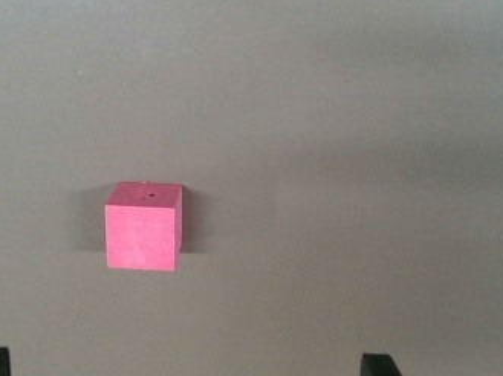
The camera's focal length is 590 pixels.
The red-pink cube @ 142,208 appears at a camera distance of 19.7 inches.
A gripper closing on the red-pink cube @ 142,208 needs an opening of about 2.5 inches.
